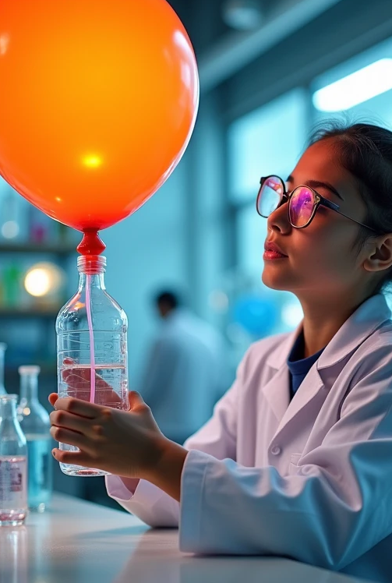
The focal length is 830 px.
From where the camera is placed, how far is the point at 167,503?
52.1 inches

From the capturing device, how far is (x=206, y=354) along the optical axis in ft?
17.8

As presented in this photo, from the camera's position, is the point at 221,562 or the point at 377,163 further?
the point at 377,163

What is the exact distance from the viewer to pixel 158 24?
1180 millimetres

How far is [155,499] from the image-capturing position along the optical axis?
4.33 feet

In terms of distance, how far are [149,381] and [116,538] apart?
4166 millimetres

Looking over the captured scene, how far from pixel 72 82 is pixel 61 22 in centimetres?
9

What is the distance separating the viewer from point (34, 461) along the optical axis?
170 centimetres

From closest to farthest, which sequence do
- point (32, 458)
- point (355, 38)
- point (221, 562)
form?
point (221, 562), point (32, 458), point (355, 38)

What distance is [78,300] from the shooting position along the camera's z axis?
1.15 m

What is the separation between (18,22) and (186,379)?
169 inches

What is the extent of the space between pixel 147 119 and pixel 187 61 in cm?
13

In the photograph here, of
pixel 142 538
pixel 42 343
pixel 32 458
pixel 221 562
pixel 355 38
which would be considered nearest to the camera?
pixel 221 562

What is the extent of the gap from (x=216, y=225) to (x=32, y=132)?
6044 millimetres

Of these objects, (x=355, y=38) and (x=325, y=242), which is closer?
(x=325, y=242)

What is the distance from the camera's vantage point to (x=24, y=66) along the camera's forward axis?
111 centimetres

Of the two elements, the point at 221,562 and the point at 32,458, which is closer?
the point at 221,562

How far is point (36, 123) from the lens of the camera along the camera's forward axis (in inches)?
44.2

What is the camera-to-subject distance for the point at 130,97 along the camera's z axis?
113cm

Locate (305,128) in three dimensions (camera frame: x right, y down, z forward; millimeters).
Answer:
(790, -1173, 5940)

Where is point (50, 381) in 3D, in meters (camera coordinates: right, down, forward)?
(-1.05, 0.65, 6.07)

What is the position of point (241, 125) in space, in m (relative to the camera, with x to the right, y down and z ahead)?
(0.38, -1.39, 6.96)

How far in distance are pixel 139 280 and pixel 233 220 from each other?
933 millimetres
